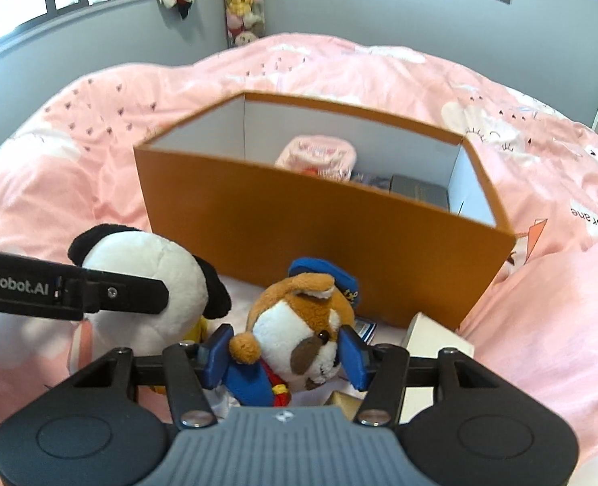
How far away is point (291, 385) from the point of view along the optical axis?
0.13 meters

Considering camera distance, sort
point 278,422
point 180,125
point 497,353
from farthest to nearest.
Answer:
point 180,125, point 497,353, point 278,422

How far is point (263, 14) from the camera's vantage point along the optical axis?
1676 millimetres

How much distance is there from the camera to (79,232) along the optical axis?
0.851 ft

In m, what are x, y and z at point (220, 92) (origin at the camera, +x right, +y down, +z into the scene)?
(-0.148, -0.292, 0.518)

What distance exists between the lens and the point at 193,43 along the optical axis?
5.085 feet

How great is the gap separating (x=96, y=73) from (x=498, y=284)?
0.76 metres

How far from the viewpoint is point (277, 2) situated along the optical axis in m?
1.60

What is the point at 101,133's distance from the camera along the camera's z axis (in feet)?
1.34

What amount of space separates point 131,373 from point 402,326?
22.0cm

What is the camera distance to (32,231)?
0.22m

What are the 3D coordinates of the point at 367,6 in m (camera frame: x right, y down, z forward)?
(0.446, -1.498, 1.429)

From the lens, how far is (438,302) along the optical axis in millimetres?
212

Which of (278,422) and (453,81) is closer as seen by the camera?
(278,422)

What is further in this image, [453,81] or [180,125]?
[453,81]

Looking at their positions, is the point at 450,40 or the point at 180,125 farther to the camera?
the point at 450,40

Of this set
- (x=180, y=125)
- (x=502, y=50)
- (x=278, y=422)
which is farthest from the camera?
(x=502, y=50)

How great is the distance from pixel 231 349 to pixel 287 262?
5.01 inches

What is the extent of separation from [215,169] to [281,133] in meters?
0.22

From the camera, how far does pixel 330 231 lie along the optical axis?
20.3cm

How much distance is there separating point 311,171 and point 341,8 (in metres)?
1.89

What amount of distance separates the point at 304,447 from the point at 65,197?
36.7 centimetres

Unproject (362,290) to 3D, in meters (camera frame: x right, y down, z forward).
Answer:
(0.049, 0.036, 0.227)
